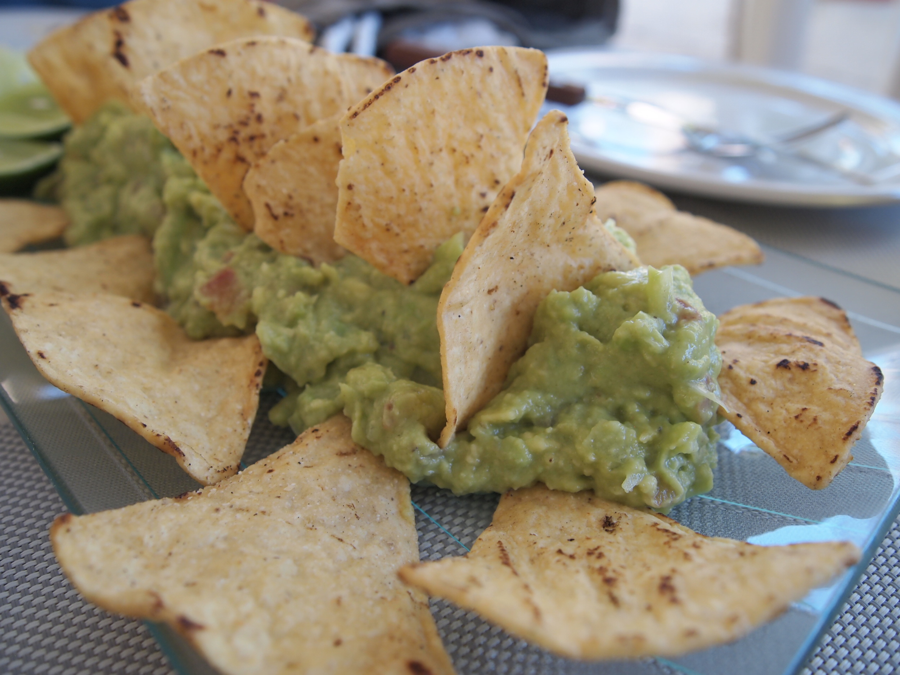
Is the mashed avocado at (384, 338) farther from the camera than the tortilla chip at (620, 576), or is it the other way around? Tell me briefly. The mashed avocado is further away.
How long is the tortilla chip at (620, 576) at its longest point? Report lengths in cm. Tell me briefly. Roughly 7.5 cm.
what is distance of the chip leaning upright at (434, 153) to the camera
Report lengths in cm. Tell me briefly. It's roughly 23.2 cm from the lens.
